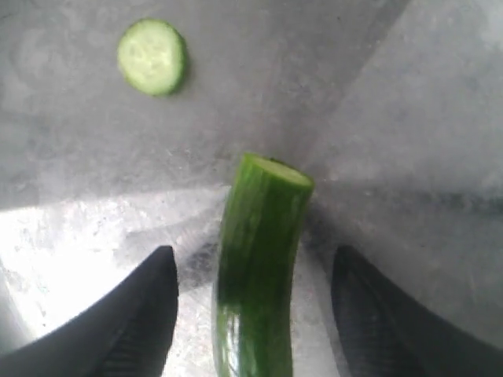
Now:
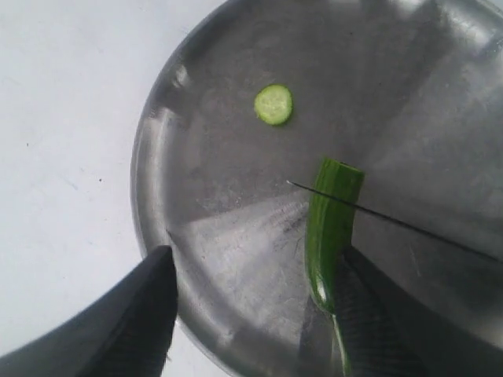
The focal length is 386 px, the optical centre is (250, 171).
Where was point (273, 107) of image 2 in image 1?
[149, 64]
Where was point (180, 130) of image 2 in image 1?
out of view
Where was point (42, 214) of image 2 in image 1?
out of view
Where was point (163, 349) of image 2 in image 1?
on the gripper
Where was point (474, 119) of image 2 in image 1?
[490, 78]
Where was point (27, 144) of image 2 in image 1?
out of view
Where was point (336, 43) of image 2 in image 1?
out of view
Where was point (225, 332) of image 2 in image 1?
out of view
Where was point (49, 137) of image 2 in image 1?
out of view
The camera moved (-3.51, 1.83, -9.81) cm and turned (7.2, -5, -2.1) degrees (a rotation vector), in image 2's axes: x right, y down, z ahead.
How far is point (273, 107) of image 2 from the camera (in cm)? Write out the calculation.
In image 1: (149, 64)
Lens distortion: small
Without the rotation = (149, 64) rotated by (-7.2, 5, 2.1) degrees = (189, 113)
Shift in x = 189 − 273 = -84 px
Pixels from centre = 189 − 250 = -61 px
Depth = (focal length × move right − pixels from centre × move ahead) / shift = (386 × (-3.51) − (-61) × (-9.81)) / (-84) = (-1354.86 − 598.41) / (-84) = -1953.27 / (-84) = 23.3 cm
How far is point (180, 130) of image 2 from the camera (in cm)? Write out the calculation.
In image 1: out of view, so can't triangulate
Estimated depth ≈ 24.0 cm
